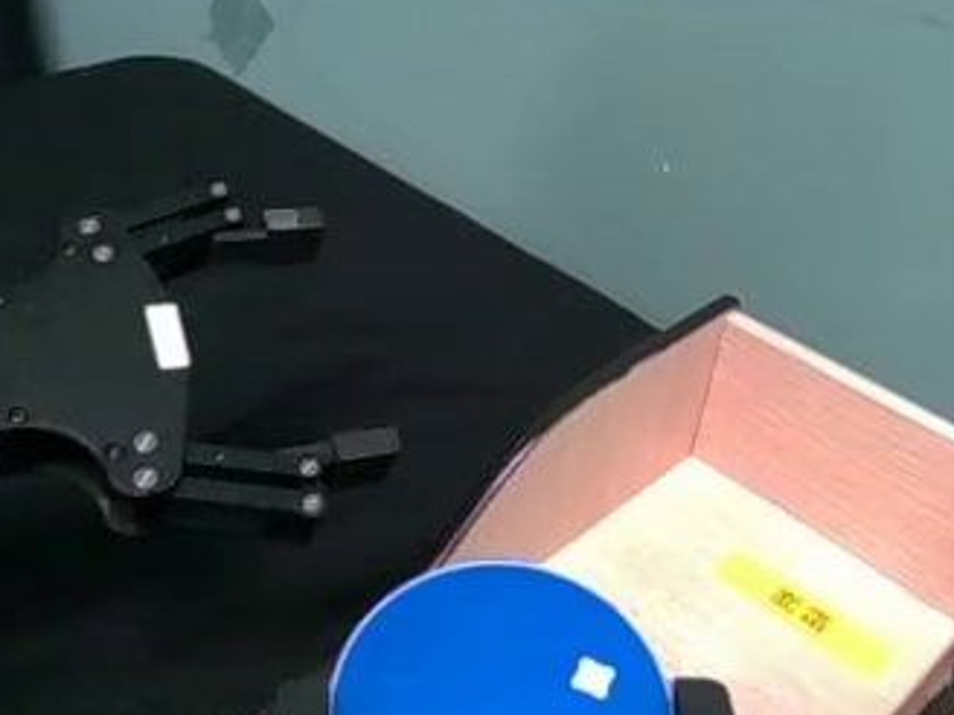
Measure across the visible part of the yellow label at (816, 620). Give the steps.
True span ≈ 5.0 cm
Edges: (721, 559), (885, 664)
Apparent span = sqrt((885 - 721)^2 + (664 - 559)^2) = 195 px
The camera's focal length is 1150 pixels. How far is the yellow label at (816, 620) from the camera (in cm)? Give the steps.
Depth = focal length * true span / apparent span = 1150 * 5.0 / 195 = 29.5 cm
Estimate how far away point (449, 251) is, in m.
0.607
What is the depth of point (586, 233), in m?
0.587
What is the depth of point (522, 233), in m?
0.623
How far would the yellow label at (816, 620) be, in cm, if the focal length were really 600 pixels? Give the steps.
Depth = focal length * true span / apparent span = 600 * 5.0 / 195 = 15.4 cm
